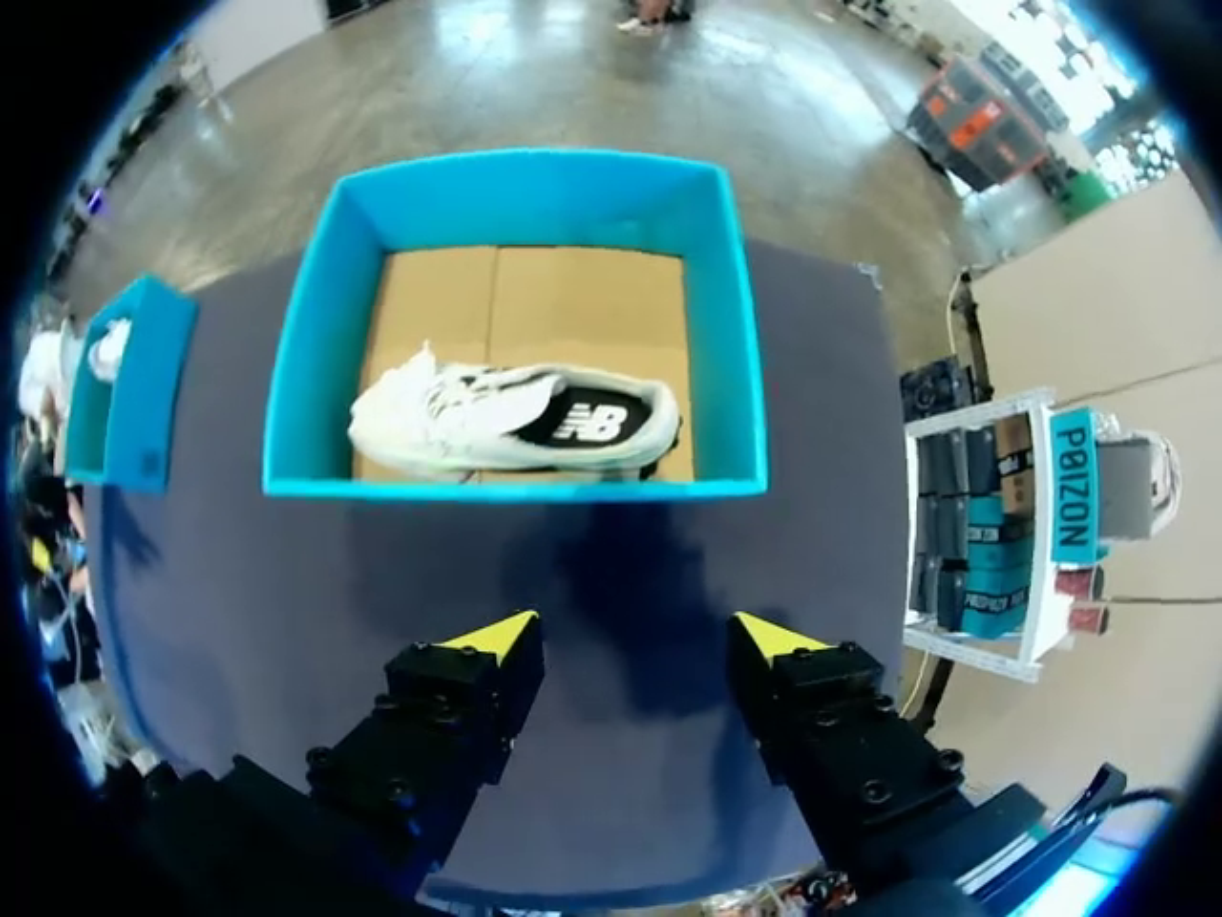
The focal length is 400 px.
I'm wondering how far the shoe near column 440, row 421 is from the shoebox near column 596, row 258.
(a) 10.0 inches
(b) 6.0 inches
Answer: (a)
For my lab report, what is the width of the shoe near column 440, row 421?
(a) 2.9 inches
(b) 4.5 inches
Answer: (a)
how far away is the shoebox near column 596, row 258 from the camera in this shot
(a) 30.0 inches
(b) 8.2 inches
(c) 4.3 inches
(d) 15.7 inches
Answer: (d)
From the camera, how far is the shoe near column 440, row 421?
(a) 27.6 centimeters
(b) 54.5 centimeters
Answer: (a)
